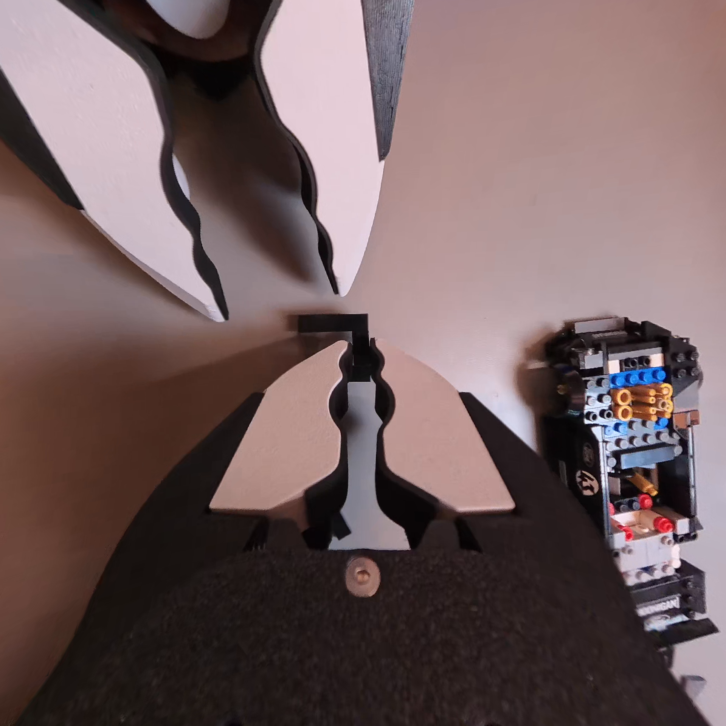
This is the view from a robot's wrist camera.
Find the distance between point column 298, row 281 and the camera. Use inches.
It's roughly 5.9 in from the lens.
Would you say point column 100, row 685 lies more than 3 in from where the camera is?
no
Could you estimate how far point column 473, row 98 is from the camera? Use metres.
0.160 m from the camera.
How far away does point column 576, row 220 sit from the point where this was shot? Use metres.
The depth is 0.171 m.
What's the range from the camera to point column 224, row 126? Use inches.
5.6 in, roughly.
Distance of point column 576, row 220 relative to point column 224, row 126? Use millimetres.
Approximately 190 mm.
